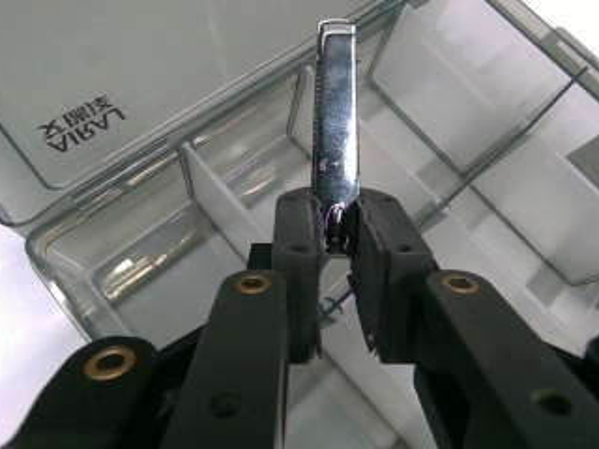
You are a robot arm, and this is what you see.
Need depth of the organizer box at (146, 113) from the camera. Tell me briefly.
That's 15.3 centimeters.
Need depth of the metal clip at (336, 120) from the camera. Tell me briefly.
That's 10.9 centimeters.
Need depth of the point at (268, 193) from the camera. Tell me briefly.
That's 16.0 centimeters.
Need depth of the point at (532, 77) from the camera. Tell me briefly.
That's 17.2 centimeters.
